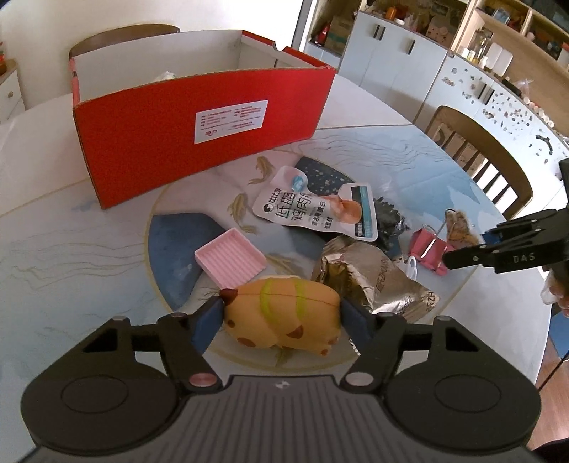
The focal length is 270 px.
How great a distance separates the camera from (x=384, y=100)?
201.2 centimetres

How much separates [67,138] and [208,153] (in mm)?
229

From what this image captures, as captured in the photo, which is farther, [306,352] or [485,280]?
[485,280]

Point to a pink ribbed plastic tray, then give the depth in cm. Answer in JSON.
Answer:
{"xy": [229, 256], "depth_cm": 20.5}

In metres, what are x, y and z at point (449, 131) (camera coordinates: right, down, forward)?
(0.586, -0.370, 0.740)

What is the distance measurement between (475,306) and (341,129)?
318 mm

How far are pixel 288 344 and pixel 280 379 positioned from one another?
84 millimetres

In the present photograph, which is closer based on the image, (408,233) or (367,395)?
(367,395)

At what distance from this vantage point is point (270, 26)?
97.3 cm

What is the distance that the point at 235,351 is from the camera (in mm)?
168

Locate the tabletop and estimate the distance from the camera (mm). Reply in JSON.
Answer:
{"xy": [71, 256], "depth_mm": 176}

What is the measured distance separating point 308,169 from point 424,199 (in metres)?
0.172

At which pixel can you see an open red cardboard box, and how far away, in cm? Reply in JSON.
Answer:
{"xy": [198, 131], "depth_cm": 22.1}

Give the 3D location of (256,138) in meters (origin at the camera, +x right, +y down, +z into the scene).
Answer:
(-0.027, -0.111, 0.282)

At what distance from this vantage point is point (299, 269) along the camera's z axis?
0.220 metres

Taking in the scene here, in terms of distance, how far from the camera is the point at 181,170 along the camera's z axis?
0.805 ft

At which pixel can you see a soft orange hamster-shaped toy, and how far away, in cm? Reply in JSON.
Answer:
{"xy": [284, 322], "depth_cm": 13.5}

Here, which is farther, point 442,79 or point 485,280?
point 442,79

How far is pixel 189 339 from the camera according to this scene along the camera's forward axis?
0.262ft

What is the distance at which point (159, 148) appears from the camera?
207mm

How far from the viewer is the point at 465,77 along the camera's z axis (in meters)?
1.315
